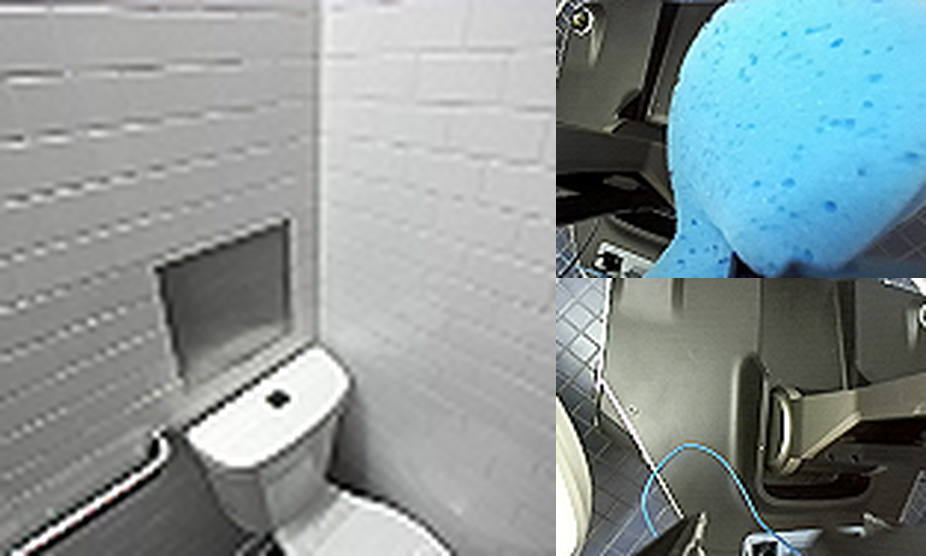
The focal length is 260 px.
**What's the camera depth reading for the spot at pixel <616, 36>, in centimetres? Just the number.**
48.1

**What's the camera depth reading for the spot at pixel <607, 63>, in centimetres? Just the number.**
48.1

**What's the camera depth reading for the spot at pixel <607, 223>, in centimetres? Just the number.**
44.1

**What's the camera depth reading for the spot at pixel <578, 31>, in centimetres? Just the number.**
49.3

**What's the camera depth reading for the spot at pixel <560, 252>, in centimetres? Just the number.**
85.9

